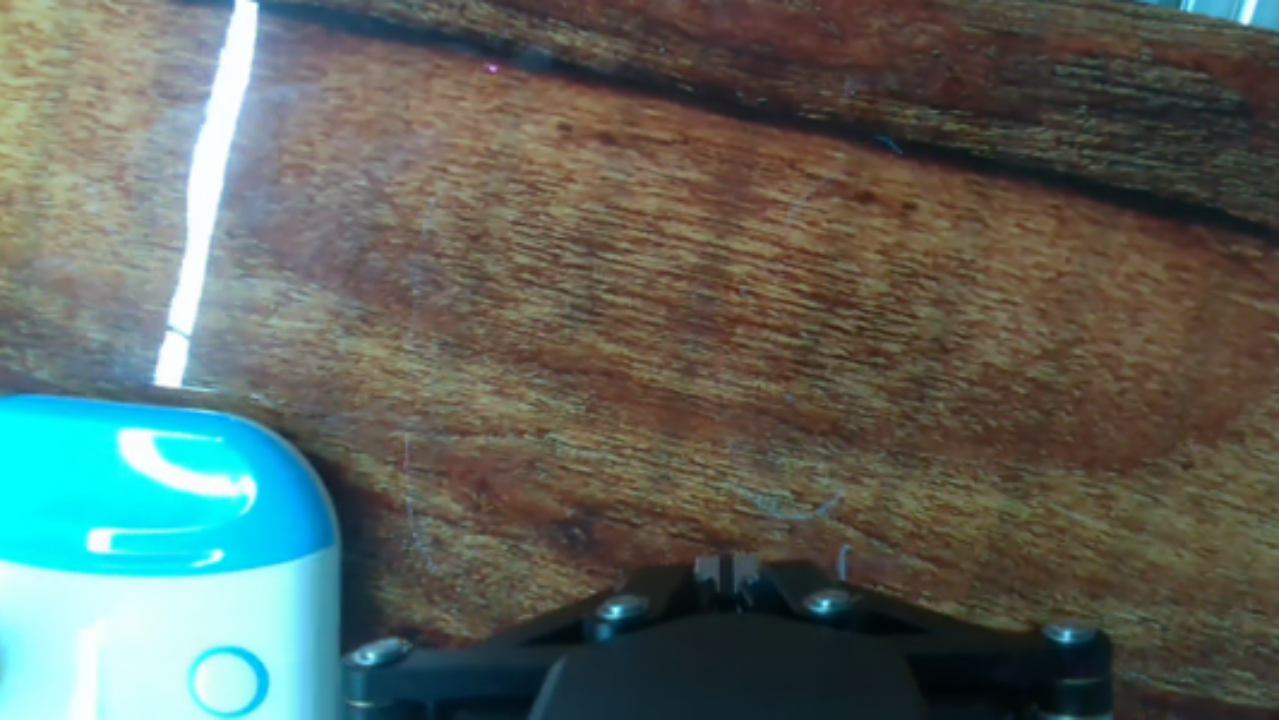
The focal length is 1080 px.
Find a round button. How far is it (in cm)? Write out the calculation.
Location: (224, 680)
Edge pixels: (190, 681), (267, 681)
Apparent span = 267 - 190 = 77 px
Actual span: about 2.6 cm
Distance = focal length * actual span / apparent span = 1080 * 2.6 / 77 = 36.5 cm
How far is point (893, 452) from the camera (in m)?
0.368
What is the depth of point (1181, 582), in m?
0.364
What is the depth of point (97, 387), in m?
0.394
